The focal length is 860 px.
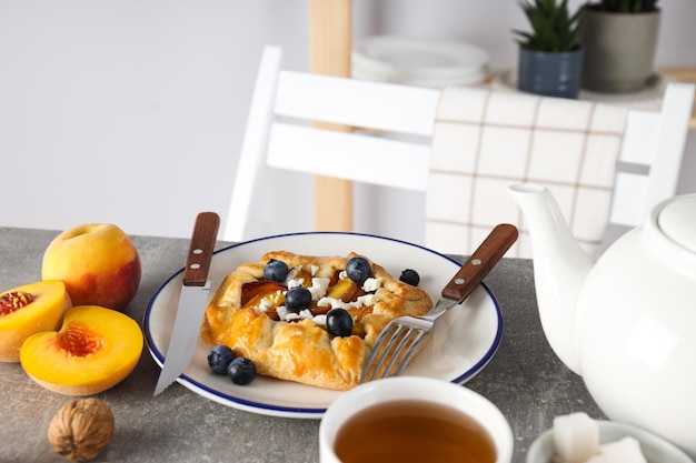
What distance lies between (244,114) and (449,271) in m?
1.31

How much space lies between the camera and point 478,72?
5.63 feet

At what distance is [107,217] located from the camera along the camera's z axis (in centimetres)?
229

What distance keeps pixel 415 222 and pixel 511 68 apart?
20.6 inches

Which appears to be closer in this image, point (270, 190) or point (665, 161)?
point (665, 161)

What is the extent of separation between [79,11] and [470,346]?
62.4 inches

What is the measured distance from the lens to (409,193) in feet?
7.21

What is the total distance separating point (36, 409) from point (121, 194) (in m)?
1.57

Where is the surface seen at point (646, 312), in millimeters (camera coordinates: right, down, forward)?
(217, 59, 625)

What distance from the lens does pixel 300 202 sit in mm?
2242

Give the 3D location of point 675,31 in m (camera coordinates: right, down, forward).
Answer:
(0.76, -0.46, 1.99)

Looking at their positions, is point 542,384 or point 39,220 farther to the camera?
point 39,220

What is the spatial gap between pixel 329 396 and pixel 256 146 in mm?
738

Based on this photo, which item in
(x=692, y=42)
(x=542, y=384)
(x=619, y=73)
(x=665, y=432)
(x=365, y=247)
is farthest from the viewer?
(x=692, y=42)

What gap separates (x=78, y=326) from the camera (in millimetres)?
810

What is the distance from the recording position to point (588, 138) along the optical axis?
1.24 metres

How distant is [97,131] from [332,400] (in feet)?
5.36

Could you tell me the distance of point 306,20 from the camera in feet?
6.72

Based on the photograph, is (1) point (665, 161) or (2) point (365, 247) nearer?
(2) point (365, 247)

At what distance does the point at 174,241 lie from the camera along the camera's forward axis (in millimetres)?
1083

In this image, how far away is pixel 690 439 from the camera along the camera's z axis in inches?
24.6

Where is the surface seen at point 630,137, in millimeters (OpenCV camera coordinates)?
(402, -134, 1224)

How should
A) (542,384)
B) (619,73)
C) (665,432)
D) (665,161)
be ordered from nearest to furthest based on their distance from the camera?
(665,432)
(542,384)
(665,161)
(619,73)
